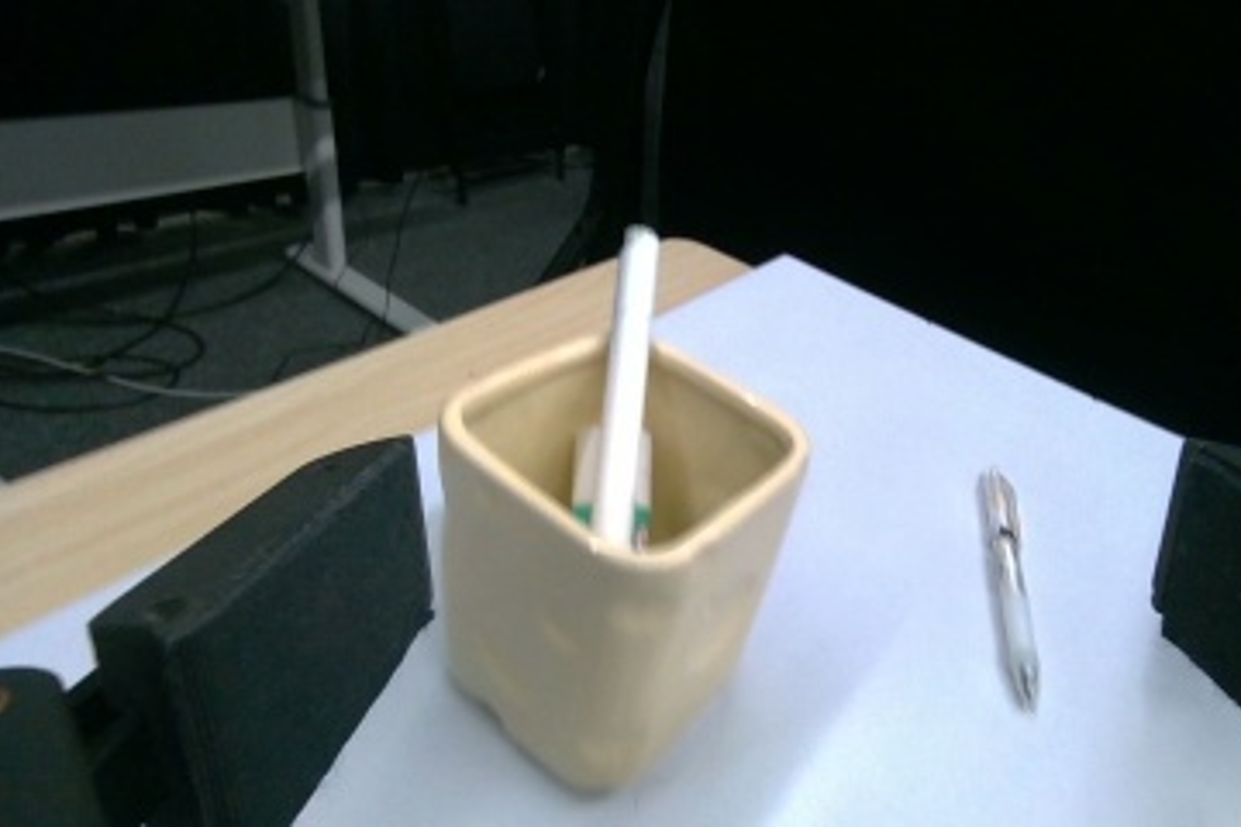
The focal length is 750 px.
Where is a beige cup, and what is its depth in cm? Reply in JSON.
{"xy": [594, 628], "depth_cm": 17.9}
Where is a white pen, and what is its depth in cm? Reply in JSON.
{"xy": [1004, 532], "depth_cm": 36.0}
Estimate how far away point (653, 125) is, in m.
1.404
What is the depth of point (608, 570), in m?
0.168
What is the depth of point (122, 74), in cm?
140.7
